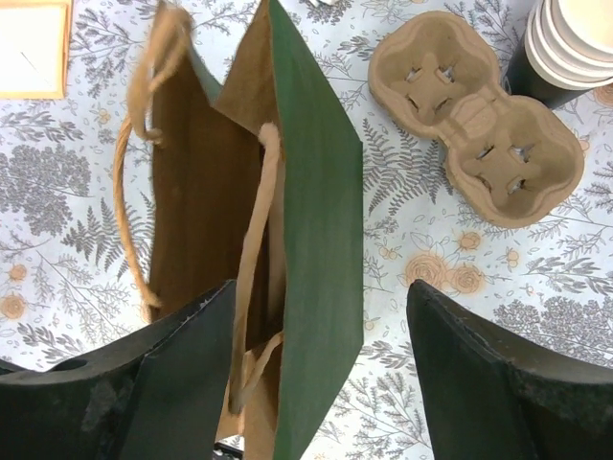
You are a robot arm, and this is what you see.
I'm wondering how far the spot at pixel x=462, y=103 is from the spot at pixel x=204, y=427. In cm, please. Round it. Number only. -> 35
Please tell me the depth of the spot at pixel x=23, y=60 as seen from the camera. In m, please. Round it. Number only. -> 0.50
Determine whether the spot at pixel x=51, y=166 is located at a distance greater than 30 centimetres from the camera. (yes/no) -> Yes
